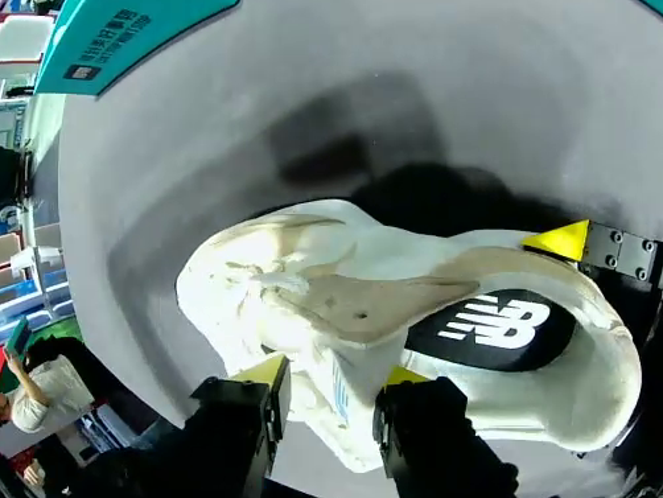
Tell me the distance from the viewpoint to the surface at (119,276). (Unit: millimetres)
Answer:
340 millimetres.
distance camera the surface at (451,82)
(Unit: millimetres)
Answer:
143 millimetres.
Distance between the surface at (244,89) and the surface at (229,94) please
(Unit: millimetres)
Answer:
18 millimetres.
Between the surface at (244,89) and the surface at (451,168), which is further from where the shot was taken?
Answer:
The surface at (244,89).
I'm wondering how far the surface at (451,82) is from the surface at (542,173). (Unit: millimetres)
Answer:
81 millimetres.
